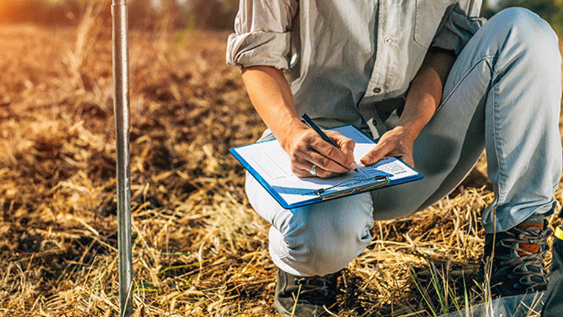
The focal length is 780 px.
The overall length of the blue clipboard at (328, 189) works out to 0.3 metres.
Measured from the camera, the blue clipboard at (328, 189) is 1.3 metres away.
The photo places the hiking boot at (518, 258) at a depth of 1.4 metres.
